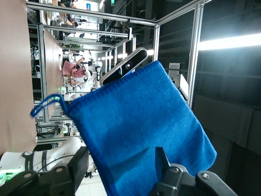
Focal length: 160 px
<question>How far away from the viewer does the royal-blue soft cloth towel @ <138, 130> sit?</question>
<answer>0.164 metres</answer>
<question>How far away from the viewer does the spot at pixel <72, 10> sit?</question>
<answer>1.266 metres</answer>
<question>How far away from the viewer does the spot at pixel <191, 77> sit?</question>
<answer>1.042 metres</answer>
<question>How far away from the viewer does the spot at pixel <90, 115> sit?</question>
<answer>0.147 metres</answer>
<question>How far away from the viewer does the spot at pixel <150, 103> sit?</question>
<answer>0.178 metres</answer>
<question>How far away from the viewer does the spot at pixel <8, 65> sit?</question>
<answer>0.927 metres</answer>
